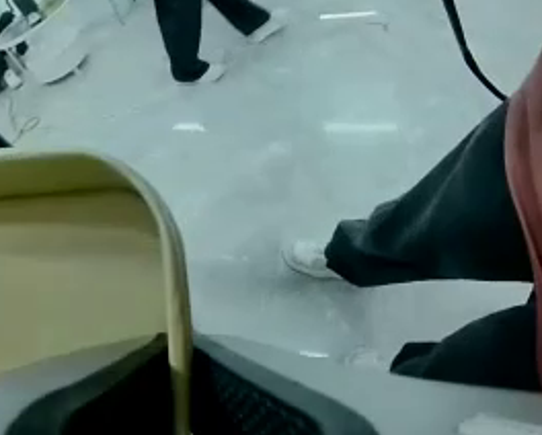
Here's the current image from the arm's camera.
> depth check: pixel 25,130 beyond pixel 282,163? Answer yes or no.
yes
> distance from pixel 325,150 to pixel 278,87?
I'd say 1.3 ft.
> Give the depth of pixel 278,87 relative to the camera.
4.3 ft from the camera.
> Pixel 282,150 is how far from the camera?
Estimated at 3.8 ft.
> So how much further back is pixel 19,95 than pixel 448,95, then?
Around 1.3 ft deeper.
